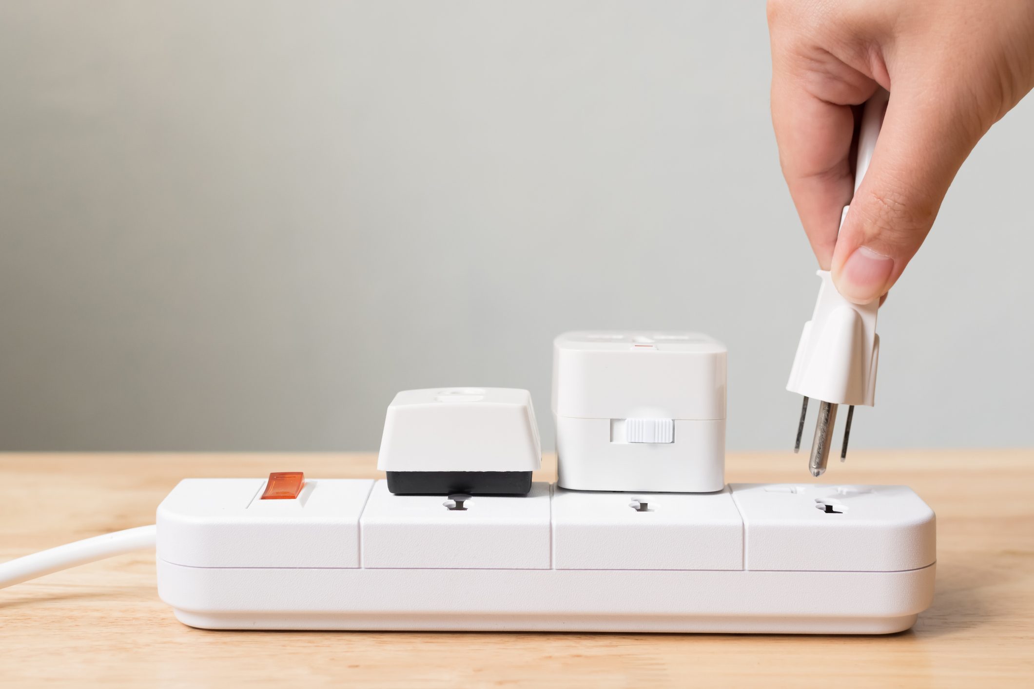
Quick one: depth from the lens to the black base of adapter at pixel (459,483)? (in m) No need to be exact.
The depth is 0.43 metres.
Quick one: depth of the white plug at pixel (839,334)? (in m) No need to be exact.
The depth is 0.42 metres.
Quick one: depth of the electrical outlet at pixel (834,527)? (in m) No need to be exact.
The depth is 0.40 metres.
